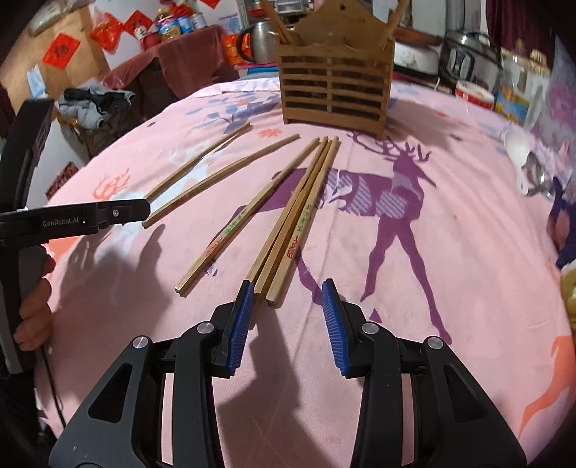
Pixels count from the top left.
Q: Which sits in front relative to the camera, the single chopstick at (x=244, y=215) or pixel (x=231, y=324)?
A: Pixel (x=231, y=324).
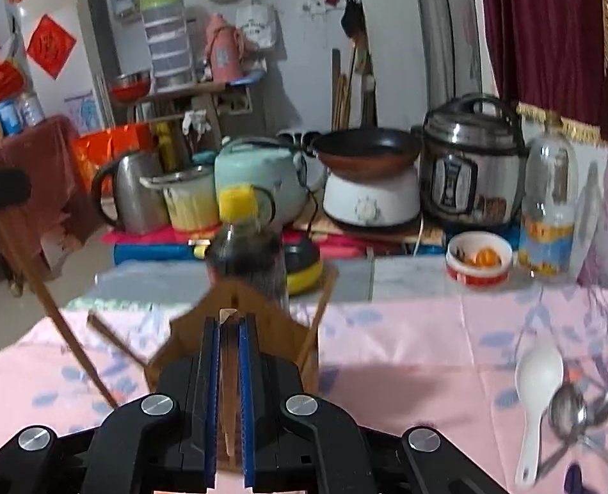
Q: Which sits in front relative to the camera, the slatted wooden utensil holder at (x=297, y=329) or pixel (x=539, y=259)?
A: The slatted wooden utensil holder at (x=297, y=329).
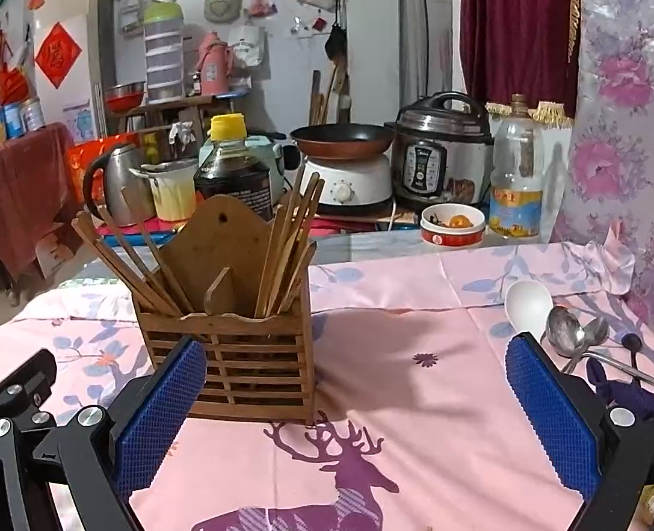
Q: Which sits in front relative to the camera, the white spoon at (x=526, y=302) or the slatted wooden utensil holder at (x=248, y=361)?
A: The slatted wooden utensil holder.
